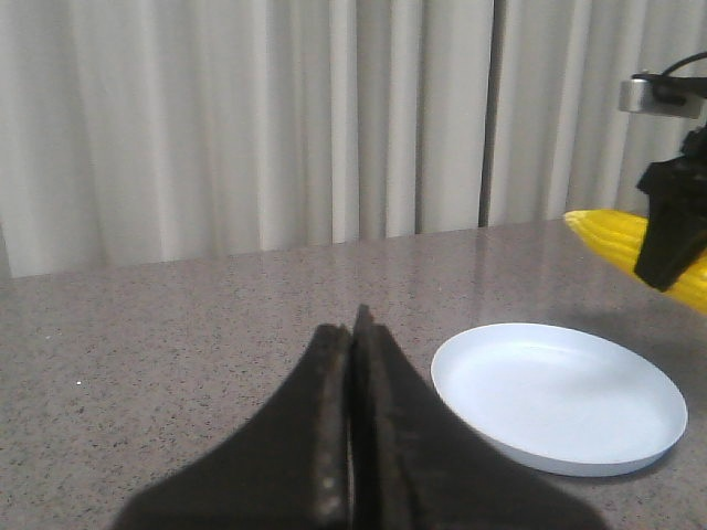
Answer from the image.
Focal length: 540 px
Which is more close to camera, the surface at x=152, y=239 or the surface at x=386, y=236? the surface at x=152, y=239
Can you tell if the surface at x=128, y=18 is more than 130 cm away from the camera? True or false? false
Tell me how far into the scene the surface at x=278, y=310 sits, measured from the camera. 58.6 cm
Guess how far the surface at x=563, y=276 is from the lens. 67.1 cm
